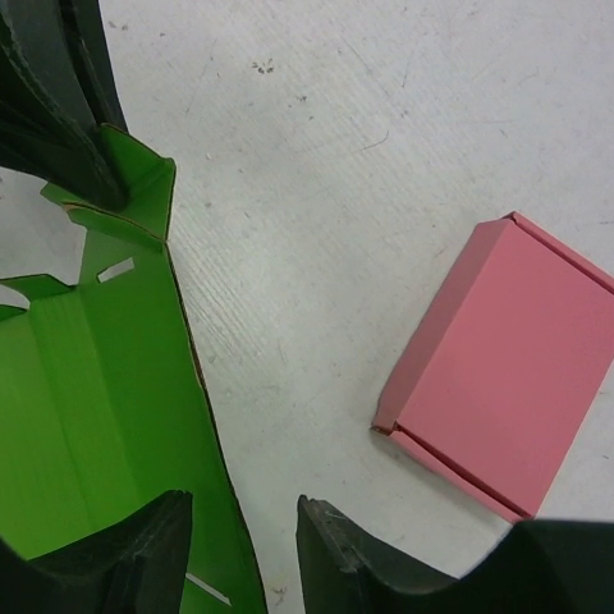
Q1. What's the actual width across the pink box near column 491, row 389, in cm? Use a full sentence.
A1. To grasp the pink box near column 491, row 389, the gripper must open about 8.5 centimeters.

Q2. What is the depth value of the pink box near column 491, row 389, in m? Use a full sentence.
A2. The pink box near column 491, row 389 lies at roughly 0.228 meters from the camera.

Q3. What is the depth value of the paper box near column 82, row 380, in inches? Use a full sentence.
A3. The paper box near column 82, row 380 lies at roughly 8.2 inches from the camera.

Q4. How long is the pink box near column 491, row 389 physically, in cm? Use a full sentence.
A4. The physical length of the pink box near column 491, row 389 comes to roughly 12.0 centimeters.

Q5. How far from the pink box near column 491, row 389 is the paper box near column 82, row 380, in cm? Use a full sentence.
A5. The straight-line distance between the paper box near column 82, row 380 and the pink box near column 491, row 389 is 18.1 centimeters.

